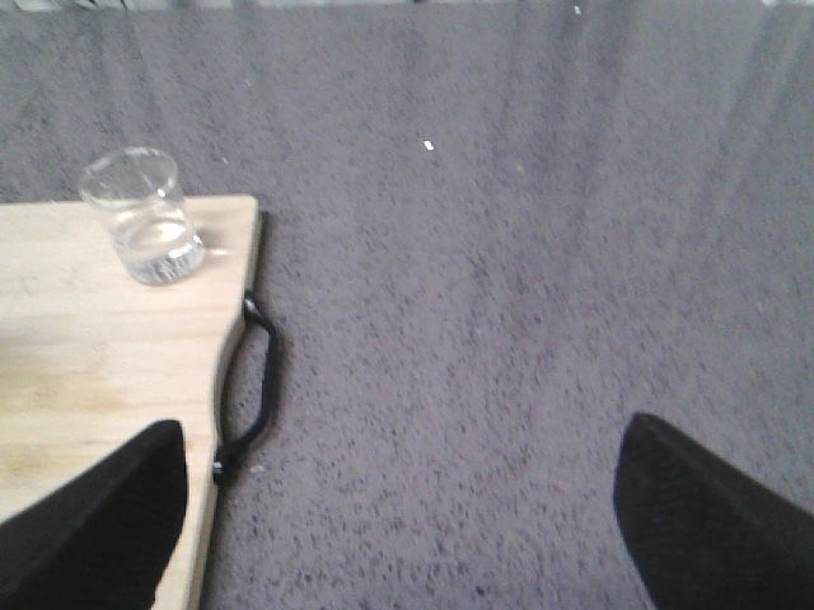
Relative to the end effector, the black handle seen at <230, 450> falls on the left.
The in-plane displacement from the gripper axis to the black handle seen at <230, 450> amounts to 3.3 in to the left and 4.0 in down.
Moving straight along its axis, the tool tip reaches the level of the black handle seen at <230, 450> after 5.9 in.
